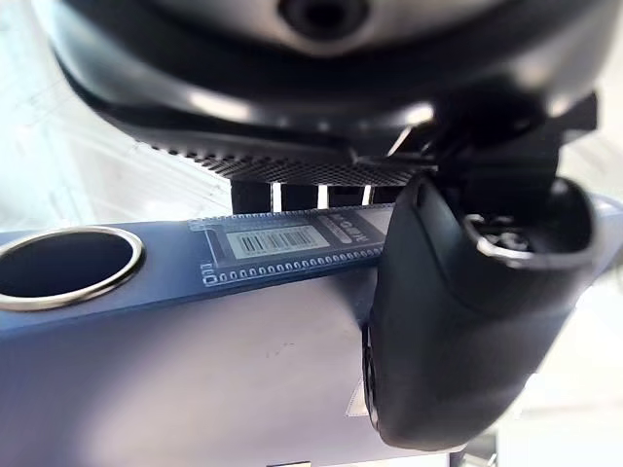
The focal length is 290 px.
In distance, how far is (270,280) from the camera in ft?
0.23

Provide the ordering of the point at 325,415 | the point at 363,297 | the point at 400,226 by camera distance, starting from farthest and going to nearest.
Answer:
1. the point at 325,415
2. the point at 363,297
3. the point at 400,226

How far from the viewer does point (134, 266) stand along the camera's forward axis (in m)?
0.07

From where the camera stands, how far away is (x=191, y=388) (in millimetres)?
79

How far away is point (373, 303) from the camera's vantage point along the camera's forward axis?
73mm

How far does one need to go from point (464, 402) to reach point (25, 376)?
96mm

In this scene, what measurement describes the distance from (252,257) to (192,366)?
32 mm

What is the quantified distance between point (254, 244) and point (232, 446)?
0.257ft

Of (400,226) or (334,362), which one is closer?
(400,226)

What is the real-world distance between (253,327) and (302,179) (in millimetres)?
46

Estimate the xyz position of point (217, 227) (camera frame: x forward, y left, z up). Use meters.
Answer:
(0.083, 0.030, 0.006)

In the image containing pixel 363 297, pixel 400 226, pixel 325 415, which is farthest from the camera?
pixel 325 415

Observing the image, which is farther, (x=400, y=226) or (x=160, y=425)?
(x=160, y=425)

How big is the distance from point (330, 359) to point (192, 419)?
0.05 metres

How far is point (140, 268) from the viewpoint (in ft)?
0.22

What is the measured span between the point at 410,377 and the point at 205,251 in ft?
0.19

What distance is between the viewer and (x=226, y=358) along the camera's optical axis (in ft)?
0.25

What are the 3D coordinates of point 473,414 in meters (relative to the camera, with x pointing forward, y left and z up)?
(0.065, -0.034, -0.037)

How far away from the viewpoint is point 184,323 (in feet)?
0.22

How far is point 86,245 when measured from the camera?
0.07 m

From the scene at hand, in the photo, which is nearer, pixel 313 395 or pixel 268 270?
pixel 268 270

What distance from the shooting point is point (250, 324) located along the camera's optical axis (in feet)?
0.24

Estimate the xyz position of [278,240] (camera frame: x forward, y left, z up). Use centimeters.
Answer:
(8.1, 1.3, 0.2)
